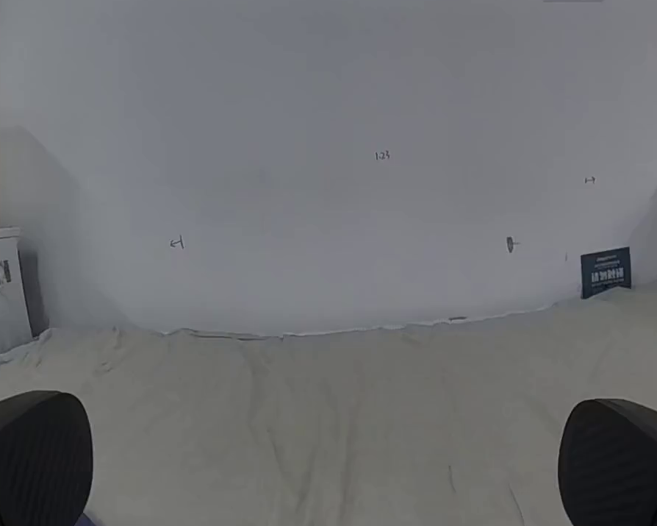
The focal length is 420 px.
[request] In terms of depth, which comes first from the camera: the point at (590, 312) or the point at (389, 388)?
[reply] The point at (389, 388).
[request] The point at (79, 87) or the point at (532, 34): which one is farther away from the camera?
[reply] The point at (79, 87).
[request] 200 cm — is the point at (336, 75) closer than that to the camera?
[reply] Yes.
[request] Distance of the point at (219, 175) from the lens in cm?
[reply] 118.2 cm.
[request] Compute the depth of the point at (323, 224) in camera coordinates. Measure in cm.
[reply] 116.8 cm.
[request] I'm wondering how far the point at (219, 175) is from the point at (389, 388). Measure in cm.
[reply] 78.3 cm.
